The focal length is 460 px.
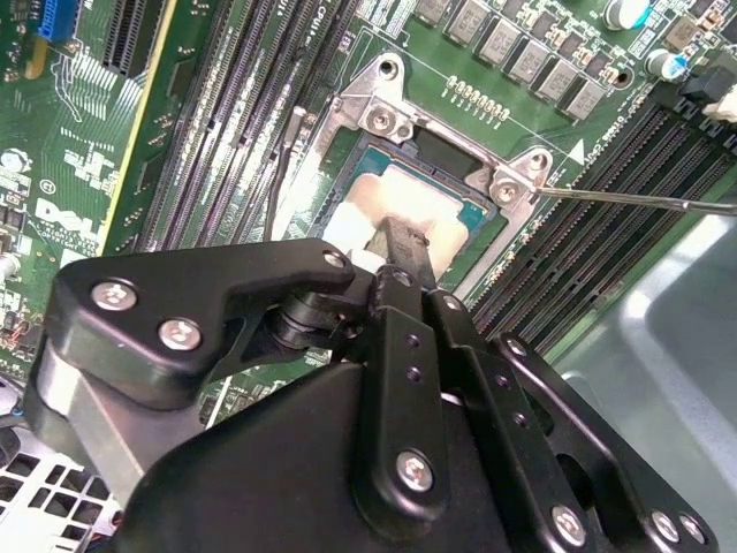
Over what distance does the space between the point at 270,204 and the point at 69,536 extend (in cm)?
20.3

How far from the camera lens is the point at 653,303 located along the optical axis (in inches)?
6.62

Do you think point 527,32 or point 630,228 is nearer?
point 527,32

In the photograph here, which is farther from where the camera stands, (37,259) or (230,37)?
(37,259)

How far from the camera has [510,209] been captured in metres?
0.152

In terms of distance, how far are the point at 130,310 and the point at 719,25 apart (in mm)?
167

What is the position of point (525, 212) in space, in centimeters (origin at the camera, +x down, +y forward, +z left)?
(-2.1, 15.7, -5.5)

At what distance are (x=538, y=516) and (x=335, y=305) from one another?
6.0 cm

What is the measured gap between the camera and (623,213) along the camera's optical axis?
0.157 meters

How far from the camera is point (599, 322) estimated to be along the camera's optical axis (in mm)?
182

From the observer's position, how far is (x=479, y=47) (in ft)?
0.418

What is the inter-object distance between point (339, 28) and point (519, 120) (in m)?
0.062

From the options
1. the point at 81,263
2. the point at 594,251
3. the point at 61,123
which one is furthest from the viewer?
the point at 594,251

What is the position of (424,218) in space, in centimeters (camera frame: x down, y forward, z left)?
(-1.9, 15.2, -1.9)

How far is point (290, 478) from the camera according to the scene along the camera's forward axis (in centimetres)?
6.0

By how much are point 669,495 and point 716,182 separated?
113 mm

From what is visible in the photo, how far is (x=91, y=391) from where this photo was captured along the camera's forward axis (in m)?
0.065

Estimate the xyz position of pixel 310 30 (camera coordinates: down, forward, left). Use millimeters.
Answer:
(-70, 129, 16)

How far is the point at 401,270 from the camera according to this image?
0.125 metres

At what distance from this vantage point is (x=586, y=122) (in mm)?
143

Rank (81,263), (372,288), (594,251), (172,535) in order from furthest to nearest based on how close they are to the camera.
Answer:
(594,251), (372,288), (81,263), (172,535)

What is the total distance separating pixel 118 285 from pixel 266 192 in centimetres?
9.0
